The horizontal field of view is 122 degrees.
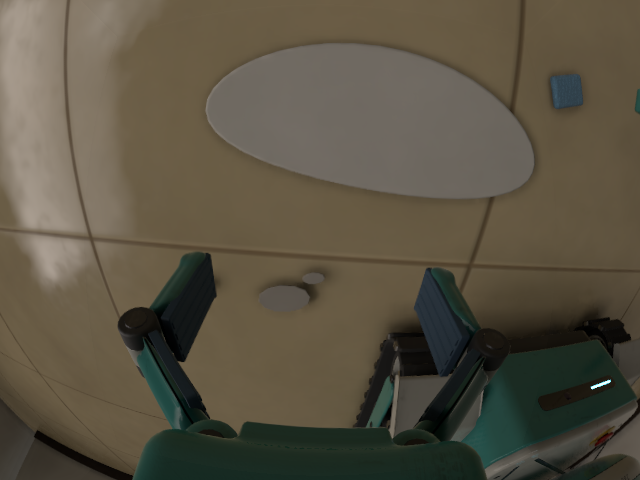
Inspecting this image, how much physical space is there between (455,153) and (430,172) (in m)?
0.032

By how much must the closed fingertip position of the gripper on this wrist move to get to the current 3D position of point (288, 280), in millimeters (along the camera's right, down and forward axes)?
(-36, 29, 216)

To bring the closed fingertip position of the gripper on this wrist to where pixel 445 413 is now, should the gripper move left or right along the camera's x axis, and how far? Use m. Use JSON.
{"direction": "right", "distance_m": 0.035}

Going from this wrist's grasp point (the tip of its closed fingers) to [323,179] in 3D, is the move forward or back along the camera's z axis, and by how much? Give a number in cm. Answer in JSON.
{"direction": "forward", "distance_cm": 14.9}

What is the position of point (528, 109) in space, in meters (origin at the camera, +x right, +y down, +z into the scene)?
(0.222, -0.139, 0.245)

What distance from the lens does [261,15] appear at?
21.4cm

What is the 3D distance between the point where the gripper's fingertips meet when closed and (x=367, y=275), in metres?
0.219

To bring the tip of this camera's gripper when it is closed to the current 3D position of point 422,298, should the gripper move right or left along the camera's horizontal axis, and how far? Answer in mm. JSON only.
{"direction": "right", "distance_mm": 48}

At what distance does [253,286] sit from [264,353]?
0.127 meters

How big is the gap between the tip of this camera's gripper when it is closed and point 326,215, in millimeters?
181

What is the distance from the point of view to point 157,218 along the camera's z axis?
0.313m

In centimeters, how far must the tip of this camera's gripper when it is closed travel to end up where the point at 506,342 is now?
8.4

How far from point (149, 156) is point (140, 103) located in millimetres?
59

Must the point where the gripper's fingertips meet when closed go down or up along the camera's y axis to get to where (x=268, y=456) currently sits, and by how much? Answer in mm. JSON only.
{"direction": "down", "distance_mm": 20}

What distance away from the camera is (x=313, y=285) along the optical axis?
0.354m

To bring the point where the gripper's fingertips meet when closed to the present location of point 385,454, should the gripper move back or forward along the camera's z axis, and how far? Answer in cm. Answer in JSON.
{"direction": "back", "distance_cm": 8.9}

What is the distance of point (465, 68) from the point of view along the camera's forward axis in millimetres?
232

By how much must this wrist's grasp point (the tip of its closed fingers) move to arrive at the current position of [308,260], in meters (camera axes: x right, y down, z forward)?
(-0.012, 0.004, 0.202)

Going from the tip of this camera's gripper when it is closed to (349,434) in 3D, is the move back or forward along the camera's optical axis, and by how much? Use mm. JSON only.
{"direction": "back", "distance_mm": 82}

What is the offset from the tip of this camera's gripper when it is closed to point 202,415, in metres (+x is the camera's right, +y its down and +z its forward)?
(-0.031, 0.029, -0.067)
